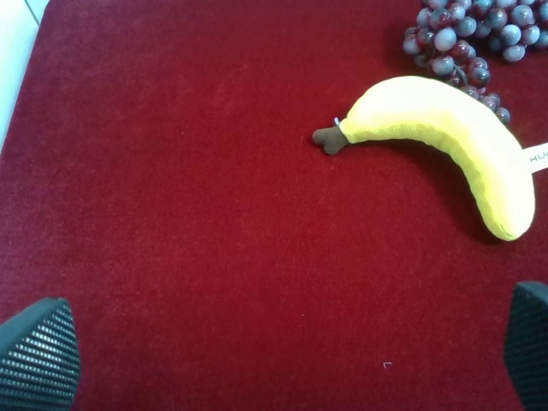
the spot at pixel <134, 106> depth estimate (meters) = 0.50
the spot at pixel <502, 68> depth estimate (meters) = 0.50
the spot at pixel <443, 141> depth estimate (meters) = 0.41
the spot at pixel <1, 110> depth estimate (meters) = 0.50
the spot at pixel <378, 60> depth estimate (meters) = 0.51
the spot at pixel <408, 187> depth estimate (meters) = 0.43
